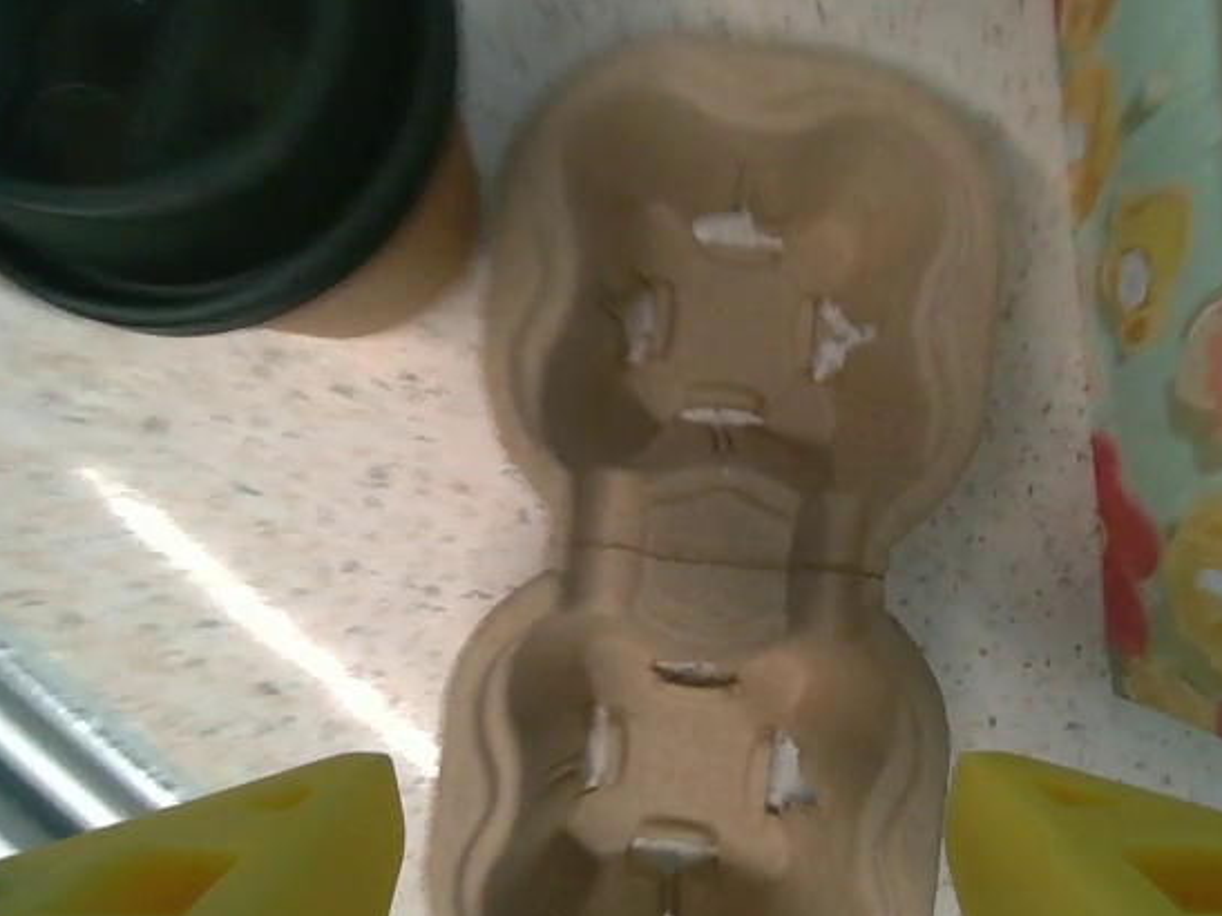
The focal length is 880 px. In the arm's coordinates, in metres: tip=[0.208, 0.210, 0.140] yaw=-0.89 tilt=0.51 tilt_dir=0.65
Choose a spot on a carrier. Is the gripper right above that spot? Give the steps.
Carrier: at (702, 575)
Spot straight below the gripper: (664, 658)
Error right in the image: about 0.008 m
Error up in the image: about 0.018 m
Image right, in the arm's axes = (cos(yaw), sin(yaw)) = (cos(-0.89), sin(-0.89)) = (0.629, -0.777)
Image up, in the arm's axes = (-sin(yaw), cos(yaw)) = (0.777, 0.629)
Move = error right * image right + error up * image up = 0.008 * (0.629, -0.777) + 0.018 * (0.777, 0.629) = (0.019, 0.005) m
Goal = tip + move = (0.208, 0.210) + (0.019, 0.005) = (0.227, 0.215) m
Length of the move = sqrt(0.019^2 + 0.005^2) = 0.01965 m
Lined up (within 0.02 m)? 0.01965 < 0.02, so yes
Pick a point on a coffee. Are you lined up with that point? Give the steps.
Coffee: at (188, 108)
Spot straight below the gripper: (664, 658)
Error right in the image: about -0.066 m
Error up in the image: about 0.088 m
Image right, in the arm's axes = (cos(yaw), sin(yaw)) = (cos(-0.89), sin(-0.89)) = (0.629, -0.777)
Image up, in the arm's axes = (-sin(yaw), cos(yaw)) = (0.777, 0.629)
Move = error right * image right + error up * image up = -0.066 * (0.629, -0.777) + 0.088 * (0.777, 0.629) = (0.027, 0.107) m
Goal = tip + move = (0.208, 0.210) + (0.027, 0.107) = (0.235, 0.317) m
Length of the move = sqrt(0.027^2 + 0.107^2) = 0.110 m
Lined up (within 0.02 m)? 0.110 >= 0.02, so no
